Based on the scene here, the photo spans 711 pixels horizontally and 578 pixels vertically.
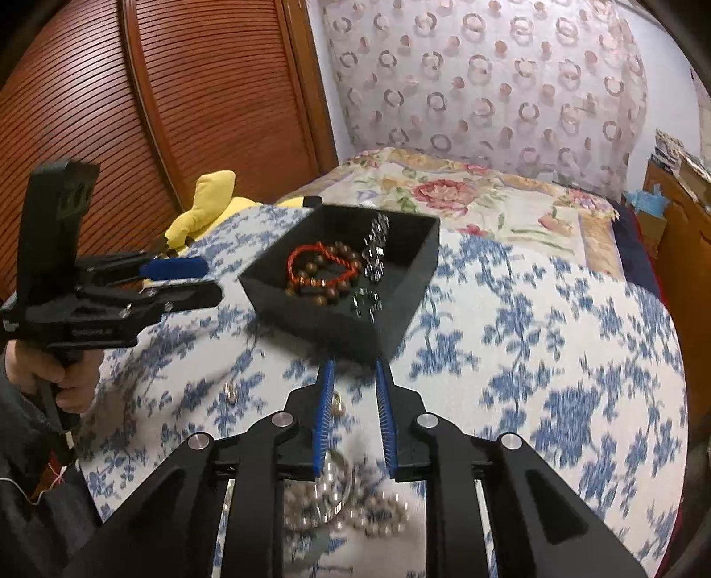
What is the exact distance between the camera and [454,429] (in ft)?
0.232

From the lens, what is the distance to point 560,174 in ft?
4.550

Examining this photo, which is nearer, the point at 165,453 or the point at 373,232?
the point at 165,453

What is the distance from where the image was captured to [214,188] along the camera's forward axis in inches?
23.21

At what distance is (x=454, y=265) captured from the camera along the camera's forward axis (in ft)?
0.869

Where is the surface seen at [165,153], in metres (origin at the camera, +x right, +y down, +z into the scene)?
(-0.598, -0.435, 0.636)

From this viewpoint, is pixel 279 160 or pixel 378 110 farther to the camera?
pixel 378 110

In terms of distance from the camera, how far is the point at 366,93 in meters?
1.728

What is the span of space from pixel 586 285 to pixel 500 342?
0.448 feet

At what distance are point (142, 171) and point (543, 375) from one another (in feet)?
3.394

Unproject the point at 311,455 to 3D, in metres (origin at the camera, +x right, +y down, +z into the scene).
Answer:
(-0.012, 0.046, 0.065)

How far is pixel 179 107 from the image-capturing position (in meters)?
0.612

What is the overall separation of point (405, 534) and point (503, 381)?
0.123 meters

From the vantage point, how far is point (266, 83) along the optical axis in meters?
0.870

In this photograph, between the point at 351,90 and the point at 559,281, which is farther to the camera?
the point at 351,90

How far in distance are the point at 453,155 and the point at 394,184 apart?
1.037 metres

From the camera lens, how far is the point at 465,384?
17.3 centimetres
